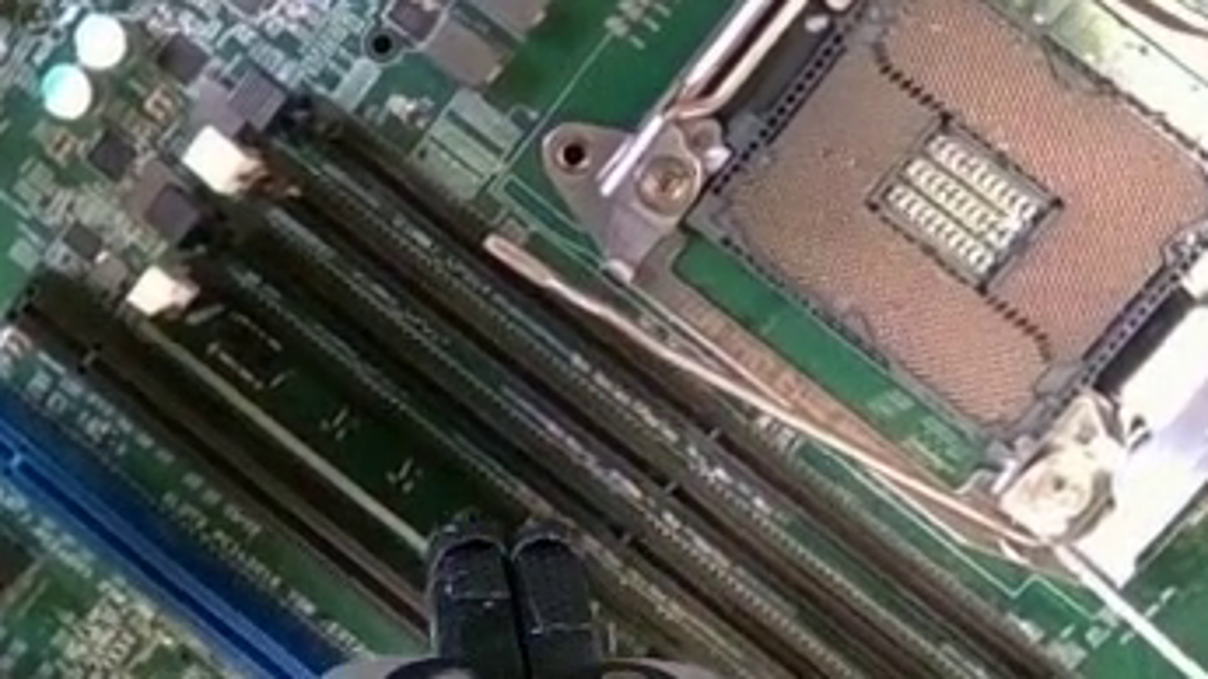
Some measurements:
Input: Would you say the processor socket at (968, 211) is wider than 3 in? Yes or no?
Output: No
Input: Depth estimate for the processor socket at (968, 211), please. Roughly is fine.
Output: The processor socket at (968, 211) appears at a camera distance of 8 in.
